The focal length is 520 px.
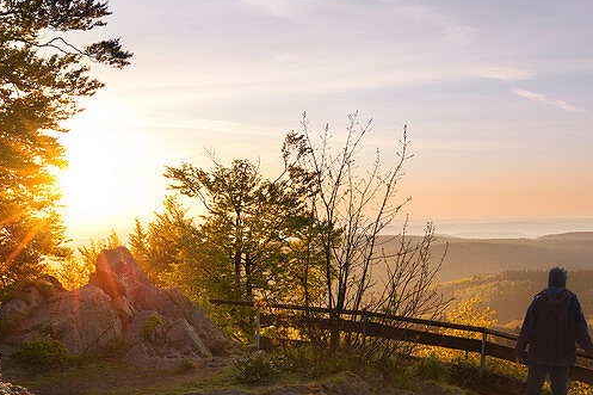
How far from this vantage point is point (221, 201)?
2925 cm

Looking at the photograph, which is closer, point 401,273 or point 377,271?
point 401,273

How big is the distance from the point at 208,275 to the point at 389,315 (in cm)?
1868

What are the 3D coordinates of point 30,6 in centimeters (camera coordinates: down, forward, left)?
(-648, 1829, 932)

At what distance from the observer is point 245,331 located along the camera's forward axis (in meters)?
24.4

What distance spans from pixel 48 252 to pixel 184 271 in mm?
10539

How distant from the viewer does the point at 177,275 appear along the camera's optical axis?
2988 centimetres

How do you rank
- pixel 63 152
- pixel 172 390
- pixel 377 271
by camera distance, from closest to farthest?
pixel 172 390, pixel 377 271, pixel 63 152

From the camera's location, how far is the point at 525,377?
12.9 m

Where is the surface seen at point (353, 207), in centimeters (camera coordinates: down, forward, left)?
(30, 1130, -111)

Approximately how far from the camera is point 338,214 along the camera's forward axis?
37.7ft

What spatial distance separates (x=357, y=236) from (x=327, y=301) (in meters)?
1.68

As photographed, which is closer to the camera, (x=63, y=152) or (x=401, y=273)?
(x=401, y=273)

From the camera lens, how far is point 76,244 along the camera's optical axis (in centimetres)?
2224

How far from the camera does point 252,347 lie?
57.2ft

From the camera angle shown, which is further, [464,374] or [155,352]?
[155,352]

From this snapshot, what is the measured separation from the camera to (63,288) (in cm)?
1879

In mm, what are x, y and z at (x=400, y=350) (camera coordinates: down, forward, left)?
(3601, 12056, -2334)

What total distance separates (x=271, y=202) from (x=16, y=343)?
54.2 ft

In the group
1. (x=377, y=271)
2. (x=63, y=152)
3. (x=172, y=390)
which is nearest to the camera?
(x=172, y=390)

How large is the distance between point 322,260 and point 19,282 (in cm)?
1187

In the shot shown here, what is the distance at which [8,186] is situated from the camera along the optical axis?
56.7ft

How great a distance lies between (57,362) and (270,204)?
1665 centimetres
